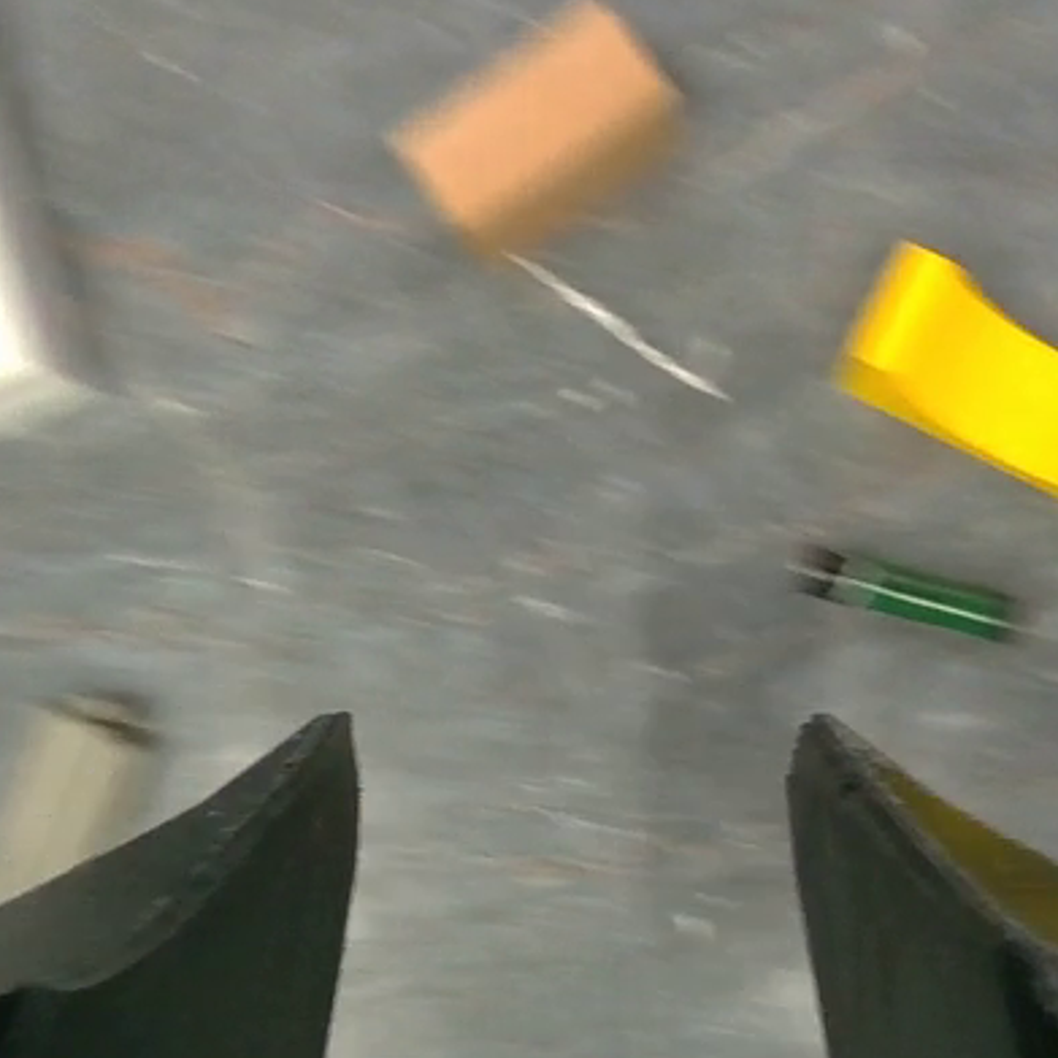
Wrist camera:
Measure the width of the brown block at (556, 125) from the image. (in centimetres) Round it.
Best guess: 3 centimetres.
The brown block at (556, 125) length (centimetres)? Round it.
I make the brown block at (556, 125) about 5 centimetres.
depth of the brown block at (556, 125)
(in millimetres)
227 millimetres.
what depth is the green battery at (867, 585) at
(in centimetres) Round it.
It's roughly 24 centimetres from the lens.
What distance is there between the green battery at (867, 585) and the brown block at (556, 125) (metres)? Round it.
Around 0.11 metres.
